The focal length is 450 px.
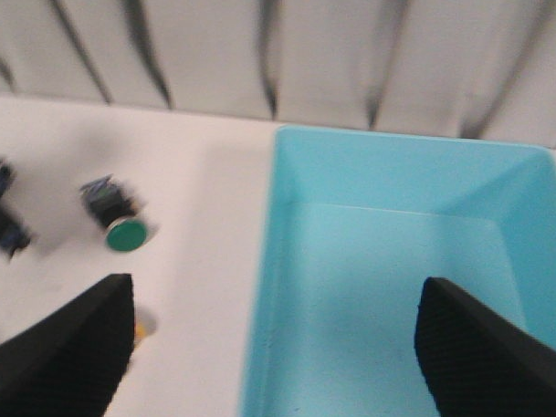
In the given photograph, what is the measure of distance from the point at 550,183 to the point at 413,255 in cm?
13.0

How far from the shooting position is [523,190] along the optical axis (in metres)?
0.406

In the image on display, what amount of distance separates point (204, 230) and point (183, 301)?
7.8 cm

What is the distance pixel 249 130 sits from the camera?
1.760 ft

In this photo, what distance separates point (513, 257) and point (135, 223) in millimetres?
351

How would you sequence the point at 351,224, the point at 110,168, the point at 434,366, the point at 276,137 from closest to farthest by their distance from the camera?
the point at 434,366, the point at 276,137, the point at 351,224, the point at 110,168

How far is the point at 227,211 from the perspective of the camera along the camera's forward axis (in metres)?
0.467

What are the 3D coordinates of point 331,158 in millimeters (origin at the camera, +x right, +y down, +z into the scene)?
(50, -46, 414)

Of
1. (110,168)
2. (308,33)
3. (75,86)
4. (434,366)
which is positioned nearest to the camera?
(434,366)

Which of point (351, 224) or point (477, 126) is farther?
point (477, 126)

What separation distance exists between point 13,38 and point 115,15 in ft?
0.443

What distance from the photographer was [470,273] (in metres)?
0.423

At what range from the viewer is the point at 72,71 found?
1.704 ft

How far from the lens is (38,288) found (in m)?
0.410

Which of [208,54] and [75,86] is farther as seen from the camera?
[75,86]

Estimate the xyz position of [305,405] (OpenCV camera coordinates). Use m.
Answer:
(0.021, 0.153, 0.354)

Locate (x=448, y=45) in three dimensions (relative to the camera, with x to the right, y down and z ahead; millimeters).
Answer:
(157, -151, 415)

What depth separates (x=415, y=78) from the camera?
45.3 cm

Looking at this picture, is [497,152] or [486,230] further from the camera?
[486,230]

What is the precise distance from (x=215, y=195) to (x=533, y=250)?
30.3cm

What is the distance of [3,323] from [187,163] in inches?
9.08

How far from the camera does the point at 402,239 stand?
0.445 metres

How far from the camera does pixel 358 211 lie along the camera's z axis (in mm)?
464
